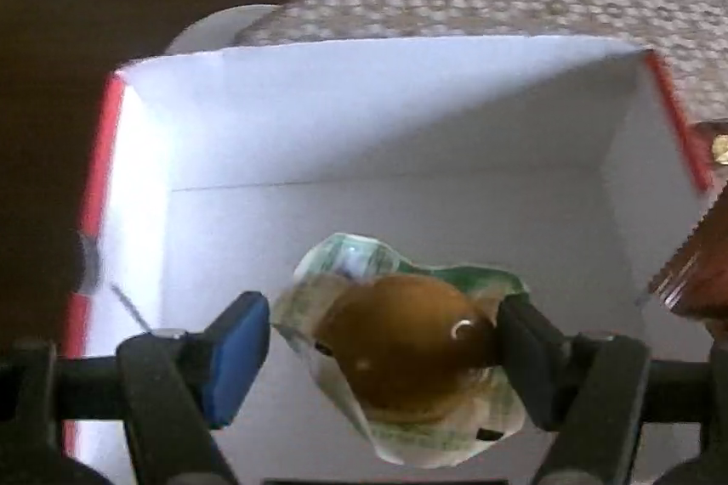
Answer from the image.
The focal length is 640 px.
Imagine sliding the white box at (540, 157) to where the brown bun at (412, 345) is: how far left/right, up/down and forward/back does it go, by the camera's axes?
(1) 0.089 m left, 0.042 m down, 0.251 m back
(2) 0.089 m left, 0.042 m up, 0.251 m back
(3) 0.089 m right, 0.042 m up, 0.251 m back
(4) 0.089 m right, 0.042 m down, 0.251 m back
1
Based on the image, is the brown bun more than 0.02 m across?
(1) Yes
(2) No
1
